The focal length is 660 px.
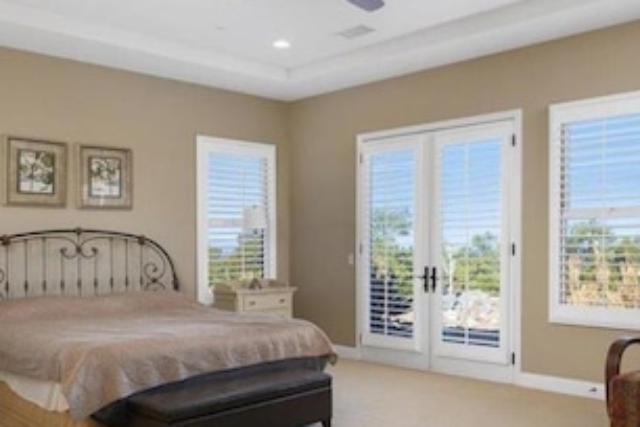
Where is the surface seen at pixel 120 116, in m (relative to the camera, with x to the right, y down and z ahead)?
(-1.94, -0.94, 6.74)

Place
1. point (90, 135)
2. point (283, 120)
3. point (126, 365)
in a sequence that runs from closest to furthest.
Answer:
point (126, 365) < point (90, 135) < point (283, 120)

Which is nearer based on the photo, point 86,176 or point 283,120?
point 86,176

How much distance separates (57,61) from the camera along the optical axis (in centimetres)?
636

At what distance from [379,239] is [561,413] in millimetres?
2842

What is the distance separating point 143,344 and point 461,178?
3.56 m

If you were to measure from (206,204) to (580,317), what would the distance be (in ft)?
13.2

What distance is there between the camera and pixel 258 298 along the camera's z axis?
22.9 ft

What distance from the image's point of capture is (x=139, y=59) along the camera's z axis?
6.44 metres

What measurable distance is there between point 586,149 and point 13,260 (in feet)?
16.6

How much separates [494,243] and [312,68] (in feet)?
8.86

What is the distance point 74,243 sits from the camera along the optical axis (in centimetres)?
637

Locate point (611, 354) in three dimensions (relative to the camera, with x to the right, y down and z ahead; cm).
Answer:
(187, 91, 405)

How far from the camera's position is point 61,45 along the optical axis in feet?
19.6

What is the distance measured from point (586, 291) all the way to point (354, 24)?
9.94ft

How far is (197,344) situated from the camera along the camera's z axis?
4.25m

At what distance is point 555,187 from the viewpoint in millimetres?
5624

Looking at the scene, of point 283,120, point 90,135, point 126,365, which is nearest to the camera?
point 126,365

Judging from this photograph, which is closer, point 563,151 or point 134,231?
point 563,151

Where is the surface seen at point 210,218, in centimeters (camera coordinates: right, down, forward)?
(-118, 7, 730)

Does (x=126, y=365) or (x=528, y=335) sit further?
(x=528, y=335)

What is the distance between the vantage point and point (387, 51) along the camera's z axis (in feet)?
20.9

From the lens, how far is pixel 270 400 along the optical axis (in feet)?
13.6
